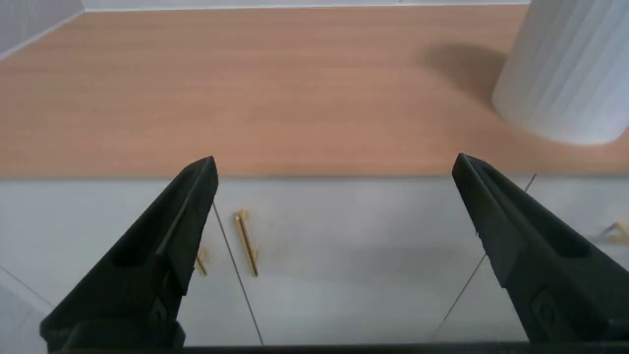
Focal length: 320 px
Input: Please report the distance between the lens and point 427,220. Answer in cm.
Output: 44.3 centimetres, roughly.
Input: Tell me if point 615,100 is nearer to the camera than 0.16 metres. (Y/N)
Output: N
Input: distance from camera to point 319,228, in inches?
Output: About 17.8 inches from the camera.
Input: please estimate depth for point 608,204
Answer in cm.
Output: Close to 43.2 centimetres.
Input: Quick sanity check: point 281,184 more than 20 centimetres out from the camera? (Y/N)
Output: Y
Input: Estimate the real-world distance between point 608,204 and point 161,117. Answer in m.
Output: Close to 0.622 metres.
